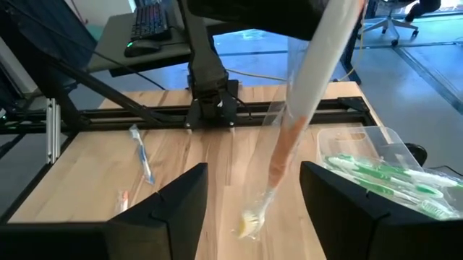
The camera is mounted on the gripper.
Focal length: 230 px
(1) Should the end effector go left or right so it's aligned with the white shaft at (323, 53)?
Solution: right
